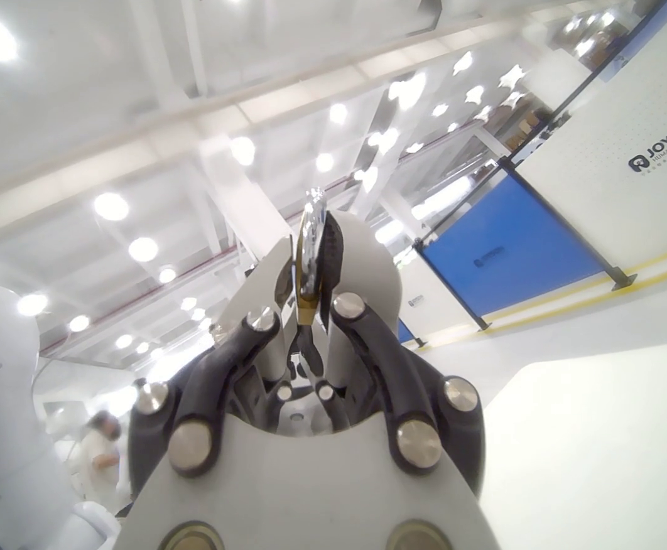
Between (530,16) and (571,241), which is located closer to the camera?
(571,241)

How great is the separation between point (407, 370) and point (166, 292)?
5.164 m

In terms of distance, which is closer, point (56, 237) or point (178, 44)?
point (178, 44)

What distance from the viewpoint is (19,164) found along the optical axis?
2121mm

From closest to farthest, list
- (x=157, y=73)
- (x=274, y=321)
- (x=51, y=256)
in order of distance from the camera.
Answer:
(x=274, y=321) → (x=157, y=73) → (x=51, y=256)

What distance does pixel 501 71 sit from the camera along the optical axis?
4680 millimetres

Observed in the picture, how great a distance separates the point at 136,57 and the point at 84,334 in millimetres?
3864

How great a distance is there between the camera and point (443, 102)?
453.4cm

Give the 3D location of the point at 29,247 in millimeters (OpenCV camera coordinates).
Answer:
(-2922, -237, 2565)

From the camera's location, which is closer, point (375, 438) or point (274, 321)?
point (375, 438)

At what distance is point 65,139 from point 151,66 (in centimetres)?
96.4

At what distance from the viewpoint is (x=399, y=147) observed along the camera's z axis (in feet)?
14.735

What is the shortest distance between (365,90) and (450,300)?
2.547 metres

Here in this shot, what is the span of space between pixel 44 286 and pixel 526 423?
4.368 metres

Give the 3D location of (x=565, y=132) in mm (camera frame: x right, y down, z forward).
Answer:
(1446, -880, 1823)

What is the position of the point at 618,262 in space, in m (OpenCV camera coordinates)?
(1.920, -0.075, 2.058)

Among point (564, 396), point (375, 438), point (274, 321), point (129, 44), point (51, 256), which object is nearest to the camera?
point (375, 438)

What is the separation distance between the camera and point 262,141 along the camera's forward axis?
10.487 ft

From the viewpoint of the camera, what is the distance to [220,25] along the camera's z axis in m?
2.225

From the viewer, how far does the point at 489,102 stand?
5.269m

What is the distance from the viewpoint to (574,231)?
7.023 feet

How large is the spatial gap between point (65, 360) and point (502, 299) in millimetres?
6016

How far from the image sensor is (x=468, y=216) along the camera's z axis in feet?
8.917
